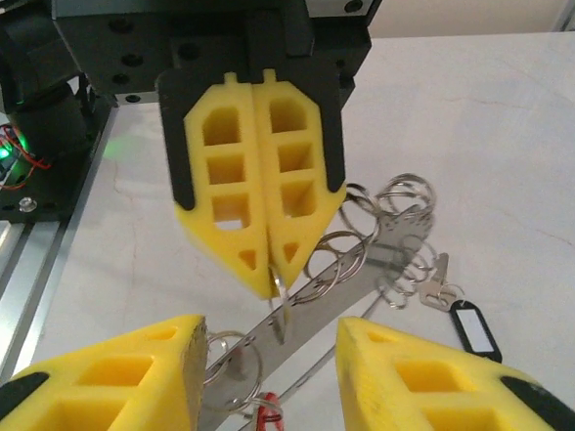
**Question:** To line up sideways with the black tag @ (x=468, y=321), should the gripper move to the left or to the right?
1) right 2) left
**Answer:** 1)

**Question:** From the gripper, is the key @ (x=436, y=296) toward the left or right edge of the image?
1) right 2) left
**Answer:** 1)

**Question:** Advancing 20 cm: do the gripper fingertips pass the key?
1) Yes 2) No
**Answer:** 1)

